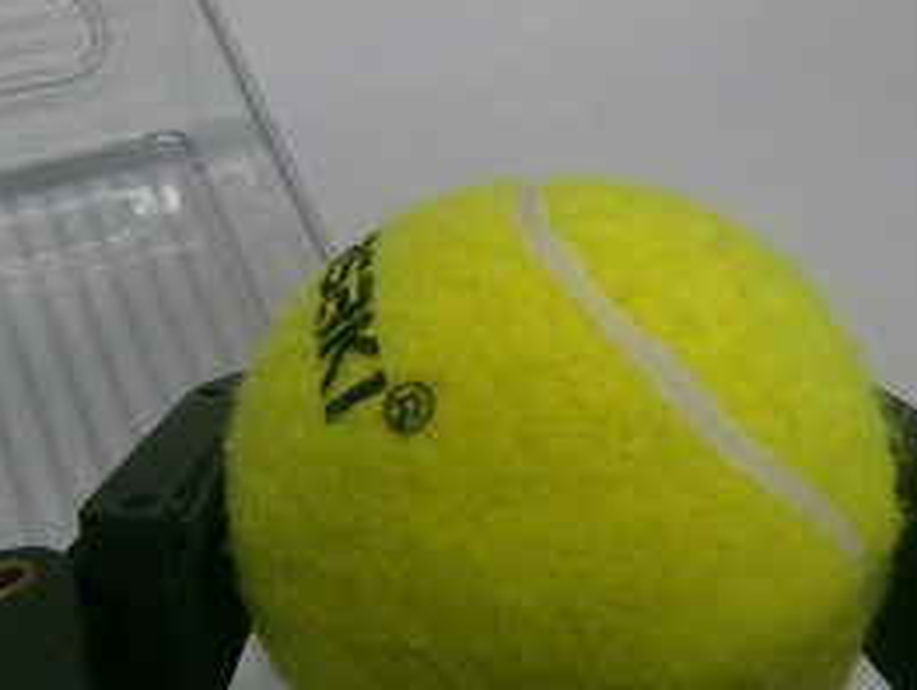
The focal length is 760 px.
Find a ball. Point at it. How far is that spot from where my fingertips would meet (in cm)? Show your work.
Where the fingertips would meet: pixel (519, 423), depth ~ 11.2 cm
Ball: pixel (561, 457), depth ~ 4.6 cm
Ahead = object depth - fingertip depth = 4.6 - 11.2 = -6.6 cm
Right of the fingertips ~ -0.3 cm
Down from the fingertips ~ 0.1 cm
Straight-line distance = sqrt(ahead**2 + right**2 + down**2) = sqrt((-6.6)**2 + (-0.3)**2 + 0.1**2) = 6.6 cm
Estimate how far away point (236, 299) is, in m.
0.23
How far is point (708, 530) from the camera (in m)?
0.05
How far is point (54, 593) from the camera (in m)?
0.07
